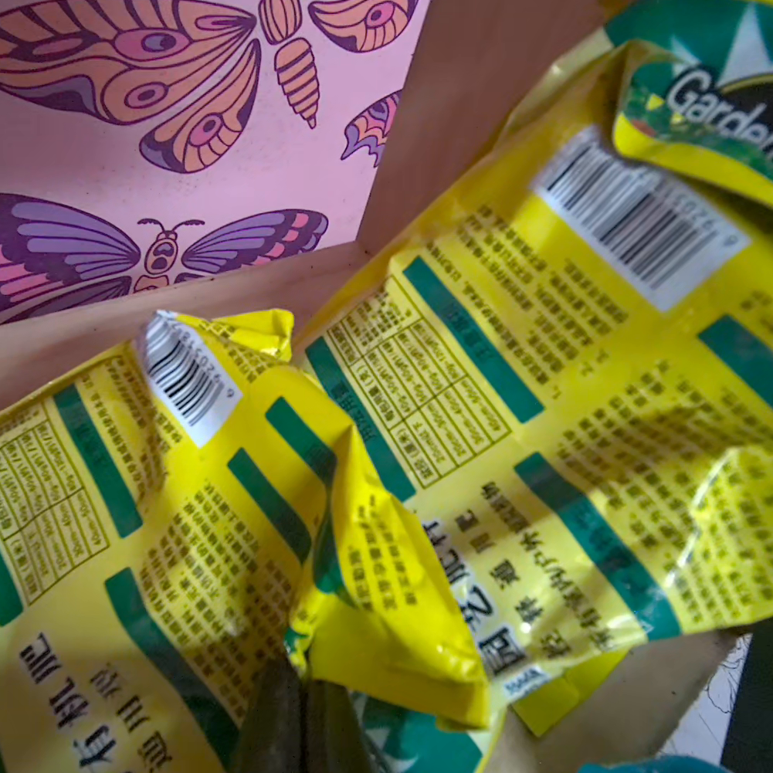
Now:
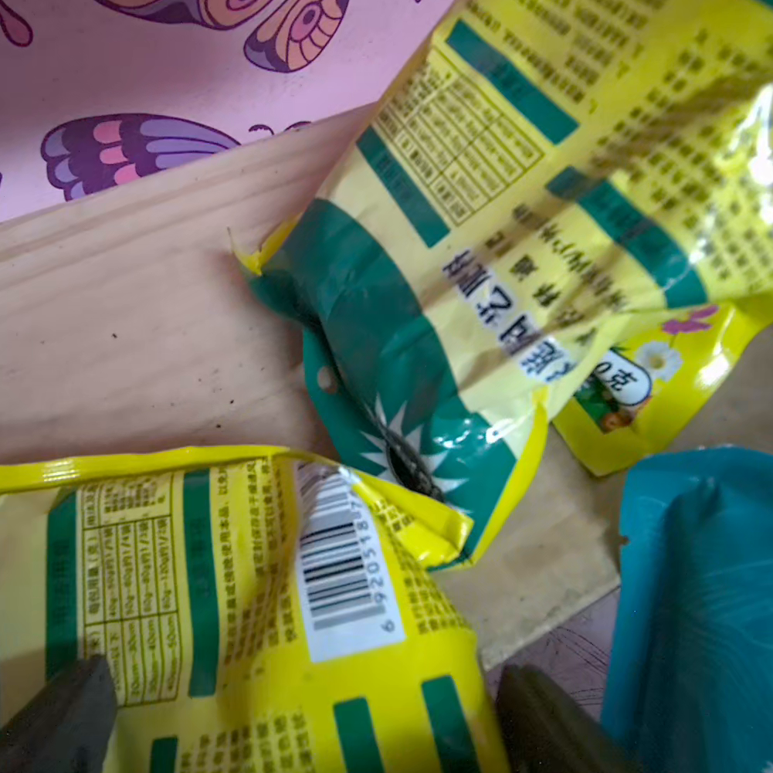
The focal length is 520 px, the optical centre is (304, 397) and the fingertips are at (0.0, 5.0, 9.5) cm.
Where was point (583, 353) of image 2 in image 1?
[562, 675]
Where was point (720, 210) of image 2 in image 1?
[695, 557]
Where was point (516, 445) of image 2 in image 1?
[484, 744]
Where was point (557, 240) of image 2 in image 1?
[539, 552]
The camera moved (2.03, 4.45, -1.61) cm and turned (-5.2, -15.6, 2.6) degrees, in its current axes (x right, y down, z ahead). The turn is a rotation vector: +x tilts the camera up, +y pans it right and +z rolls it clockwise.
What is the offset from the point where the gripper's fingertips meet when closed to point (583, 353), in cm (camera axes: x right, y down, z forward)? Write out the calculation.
Same point in image 1: (562, 675)
Lens distortion: small
With the camera's turn undone = (562, 675) rotated by (5.2, 15.6, -2.6) degrees = (767, 648)
Shift in y = 648 − 353 = 295 px
Pixels from centre = 648 − 397 = 251 px
Depth = (focal length × move down − pixels from centre × move ahead) / shift = (520 × 4.45 − 251 × (-1.61)) / 295 = (2314 − (-404.11)) / 295 = 2718.11 / 295 = 9.2 cm
Right of the camera = (x − centre x) × depth / focal length = (583 − 304) × 9.2 / 520 = 4.9 cm
Down from the camera = (y − centre y) × depth / focal length = (353 − 397) × 9.2 / 520 = -0.8 cm
From the fingertips = (right, down, depth) − fingertips = (4.9, -0.8, 9.2) − (0.0, 5.0, 9.5) = (4.9, -5.8, -0.3) cm
Between the fingers? no
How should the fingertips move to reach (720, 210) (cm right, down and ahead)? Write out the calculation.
Same point in image 1: (695, 557)
Lens distortion: small
With the camera's turn undone = (695, 557) rotated by (5.2, 15.6, -2.6) degrees = (974, 521)
Shift in y = 521 − 210 = 311 px
Pixels from centre = 521 − 397 = 124 px
Depth = (focal length × move down − pixels from centre × move ahead) / shift = (520 × 4.45 − 124 × (-1.61)) / 311 = (2314 − (-199.64)) / 311 = 2513.64 / 311 = 8.1 cm
Right of the camera ≈ 6.5 cm
Down from the camera ≈ -2.7 cm
From the fingertips = (right, down, depth) − fingertips = (6.5, -2.7, 8.1) − (0.0, 5.0, 9.5) = (6.5, -7.7, -1.4) cm
Between the fingers? no
